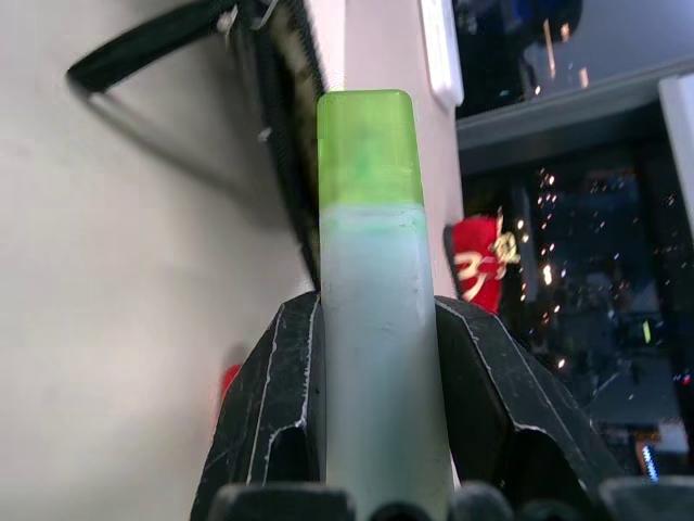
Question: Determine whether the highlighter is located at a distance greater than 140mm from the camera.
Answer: No

